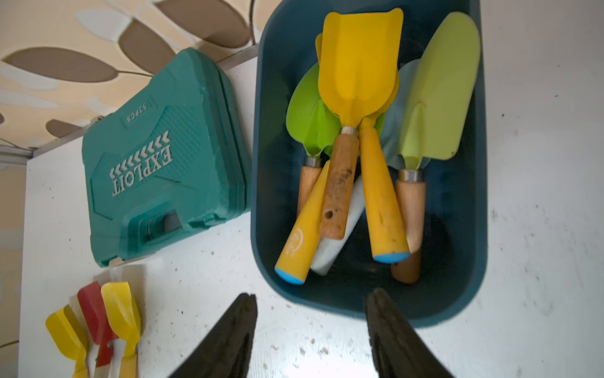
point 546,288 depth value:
16.2cm
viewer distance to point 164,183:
23.7cm
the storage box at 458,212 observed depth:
15.3cm
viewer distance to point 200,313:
27.7cm
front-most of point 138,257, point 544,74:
point 544,74
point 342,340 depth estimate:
21.2cm
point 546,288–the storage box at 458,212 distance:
9.4cm
